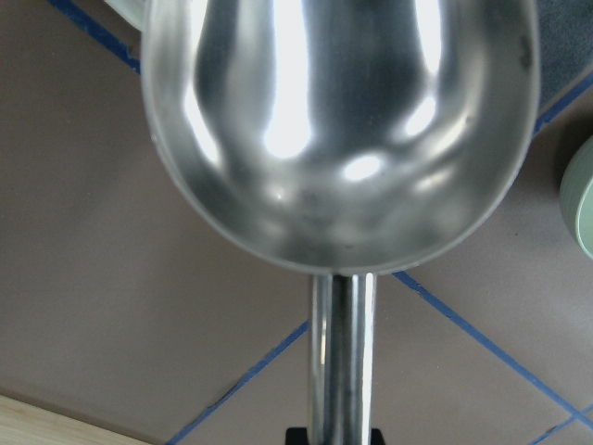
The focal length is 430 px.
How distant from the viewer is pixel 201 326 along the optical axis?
41.2cm

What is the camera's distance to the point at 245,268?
0.38m

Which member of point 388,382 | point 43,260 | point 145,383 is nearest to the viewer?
point 43,260

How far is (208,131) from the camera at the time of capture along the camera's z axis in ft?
0.40

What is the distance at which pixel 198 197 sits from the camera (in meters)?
0.12

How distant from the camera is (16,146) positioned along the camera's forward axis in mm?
306

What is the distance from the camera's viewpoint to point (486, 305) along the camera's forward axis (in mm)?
445

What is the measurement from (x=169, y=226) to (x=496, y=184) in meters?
0.28

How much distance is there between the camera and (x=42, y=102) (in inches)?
11.56

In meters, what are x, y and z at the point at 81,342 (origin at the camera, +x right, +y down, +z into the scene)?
(-0.204, 0.115, 0.404)

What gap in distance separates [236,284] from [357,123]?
29.4 cm

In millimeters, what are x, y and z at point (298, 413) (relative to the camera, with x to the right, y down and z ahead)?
(1, 222, 495)

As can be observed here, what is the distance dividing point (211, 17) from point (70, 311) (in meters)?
0.35

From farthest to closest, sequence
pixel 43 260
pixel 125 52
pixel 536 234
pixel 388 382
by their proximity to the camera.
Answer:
pixel 388 382 > pixel 536 234 > pixel 43 260 > pixel 125 52

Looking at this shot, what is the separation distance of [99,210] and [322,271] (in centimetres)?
27.9

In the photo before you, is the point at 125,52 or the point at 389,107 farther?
the point at 125,52

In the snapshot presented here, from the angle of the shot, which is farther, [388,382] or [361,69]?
[388,382]

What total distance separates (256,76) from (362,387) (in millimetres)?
90

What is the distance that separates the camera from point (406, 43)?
12.0cm

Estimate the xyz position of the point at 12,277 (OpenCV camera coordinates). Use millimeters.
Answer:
(-240, 48, 359)

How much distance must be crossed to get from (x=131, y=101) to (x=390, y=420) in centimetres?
45.8

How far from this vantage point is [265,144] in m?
0.12

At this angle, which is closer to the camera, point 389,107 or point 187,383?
point 389,107
